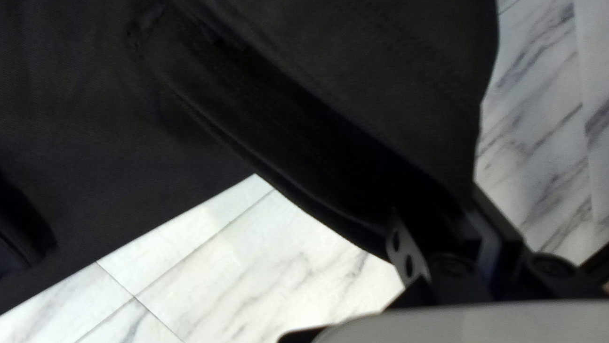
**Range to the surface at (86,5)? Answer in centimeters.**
That's 18.4 cm.

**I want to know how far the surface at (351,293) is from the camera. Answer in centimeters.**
I'd estimate 33.9 cm.

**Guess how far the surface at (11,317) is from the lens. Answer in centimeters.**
Roughly 22.2 cm from the viewpoint.

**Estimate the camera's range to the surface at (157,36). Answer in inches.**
Around 7.6 in.

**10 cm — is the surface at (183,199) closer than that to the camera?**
Nope.

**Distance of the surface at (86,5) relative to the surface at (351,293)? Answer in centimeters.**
Roughly 24.2 cm.

